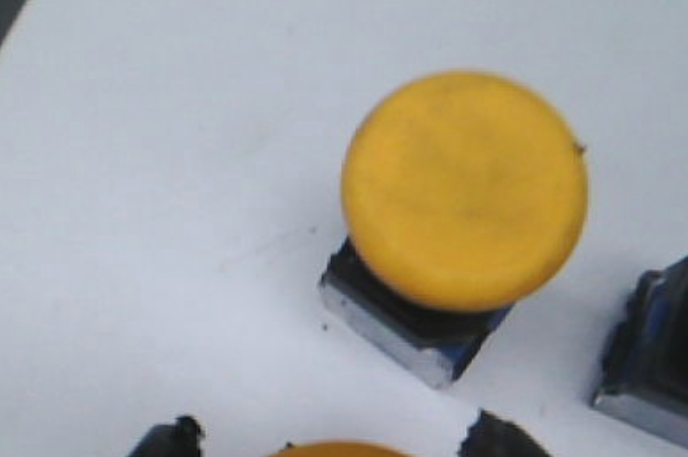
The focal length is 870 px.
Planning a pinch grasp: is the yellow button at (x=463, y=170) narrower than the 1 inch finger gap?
no
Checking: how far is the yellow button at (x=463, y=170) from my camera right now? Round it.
I'd say 0.13 meters.
